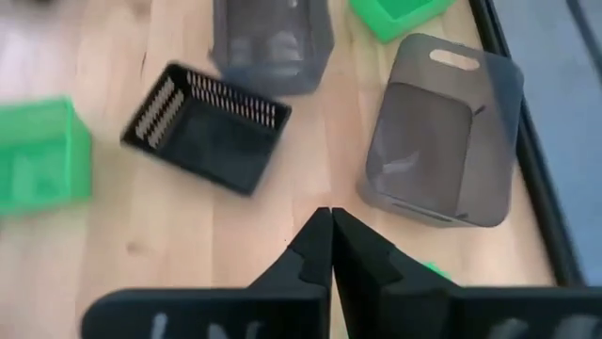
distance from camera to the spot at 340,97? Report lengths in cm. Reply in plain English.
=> Measured from the camera, the spot at 340,97 is 40.4 cm away.
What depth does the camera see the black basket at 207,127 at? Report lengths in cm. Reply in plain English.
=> The distance from the camera to the black basket at 207,127 comes out to 38.4 cm.
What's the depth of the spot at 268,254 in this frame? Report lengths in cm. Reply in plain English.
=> The distance from the camera to the spot at 268,254 is 34.1 cm.
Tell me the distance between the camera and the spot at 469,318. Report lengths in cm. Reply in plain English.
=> The spot at 469,318 has a depth from the camera of 3.5 cm.
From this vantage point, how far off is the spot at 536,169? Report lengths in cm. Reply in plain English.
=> The spot at 536,169 has a depth from the camera of 36.5 cm.
